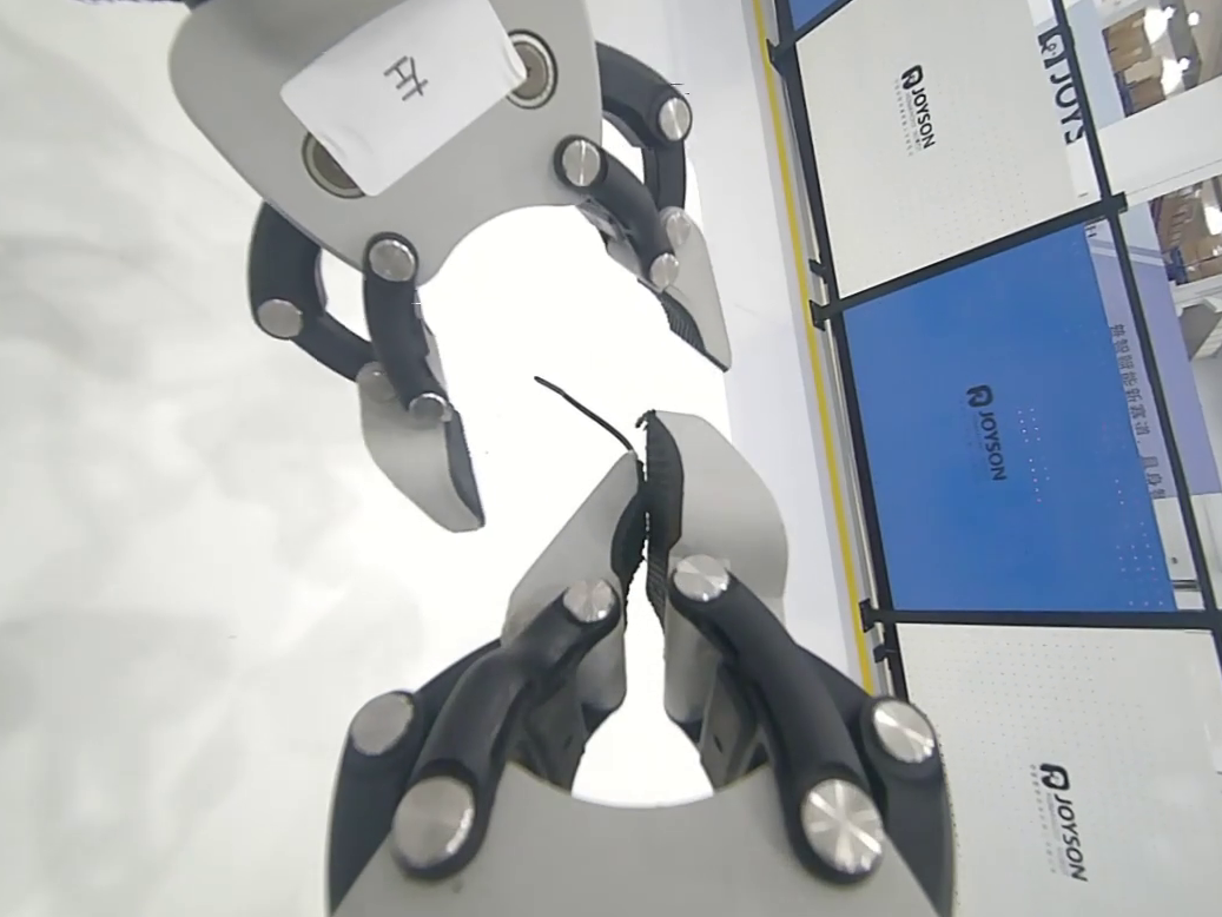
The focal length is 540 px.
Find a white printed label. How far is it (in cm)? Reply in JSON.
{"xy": [435, 61], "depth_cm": 9.3}
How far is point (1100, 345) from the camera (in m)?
1.801
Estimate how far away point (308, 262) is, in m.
0.118
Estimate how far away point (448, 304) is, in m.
0.344
